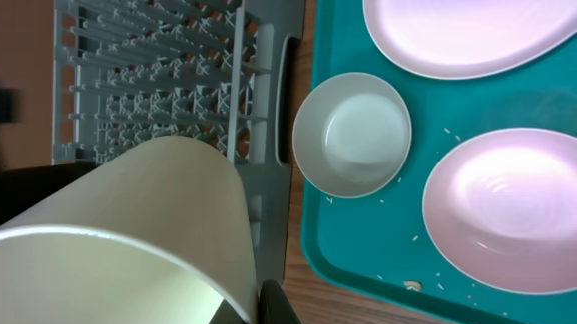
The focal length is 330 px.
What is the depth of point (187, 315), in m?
0.12
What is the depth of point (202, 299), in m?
0.12
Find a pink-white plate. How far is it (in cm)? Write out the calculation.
Position in the image: (500, 208)
Edges: (500, 131), (500, 288)
Size in the image = 288 − 131 = 157 px
Real size ≈ 12.3 cm
Depth = focal length × real size / size in the image = 330 × 12.3 / 157 = 25.9 cm
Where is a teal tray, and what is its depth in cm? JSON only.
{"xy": [364, 254], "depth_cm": 34.7}
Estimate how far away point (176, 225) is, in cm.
7.5
